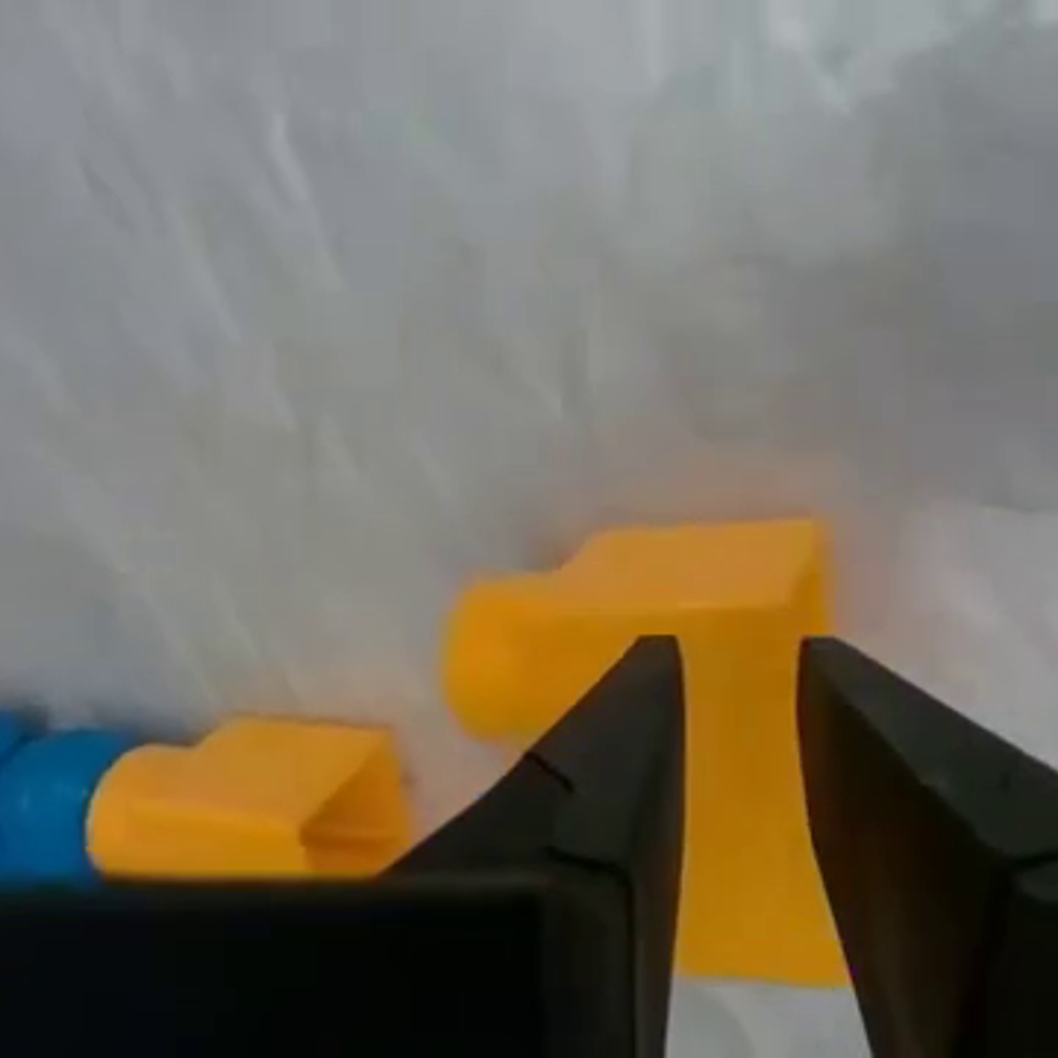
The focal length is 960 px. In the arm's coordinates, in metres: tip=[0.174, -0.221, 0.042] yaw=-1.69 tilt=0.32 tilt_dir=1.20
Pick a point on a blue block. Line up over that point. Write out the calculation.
Blue block: pixel (54, 768)
Spot straight below the gripper: (764, 634)
Offset right in the picture ~ -0.149 m
Offset up in the picture ~ -0.056 m
Picture right, in the arm's axes = (cos(yaw), sin(yaw)) = (cos(-1.69), sin(-1.69)) = (-0.119, -0.993)
Picture up, in the arm's axes = (-sin(yaw), cos(yaw)) = (0.993, -0.119)
Move = offset right * picture right + offset up * picture up = -0.149 * (-0.119, -0.993) + (-0.056) * (0.993, -0.119) = (-0.038, 0.155) m
Goal = tip + move = (0.174, -0.221) + (-0.038, 0.155) = (0.136, -0.066) m
Distance to move = sqrt((-0.038)**2 + 0.155**2) = 0.160 m
Lined up already (within 0.02 m)? 0.160 >= 0.02, so no
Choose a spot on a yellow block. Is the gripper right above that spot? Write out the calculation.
Yellow block: pixel (271, 803)
Spot straight below the gripper: (764, 634)
Offset right in the picture ~ -0.089 m
Offset up in the picture ~ -0.048 m
Picture right, in the arm's axes = (cos(yaw), sin(yaw)) = (cos(-1.69), sin(-1.69)) = (-0.119, -0.993)
Picture up, in the arm's axes = (-sin(yaw), cos(yaw)) = (0.993, -0.119)
Move = offset right * picture right + offset up * picture up = -0.089 * (-0.119, -0.993) + (-0.048) * (0.993, -0.119) = (-0.037, 0.094) m
Goal = tip + move = (0.174, -0.221) + (-0.037, 0.094) = (0.137, -0.127) m
Distance to move = sqrt((-0.037)**2 + 0.094**2) = 0.101 m
Lined up (within 0.02 m)? 0.101 >= 0.02, so no
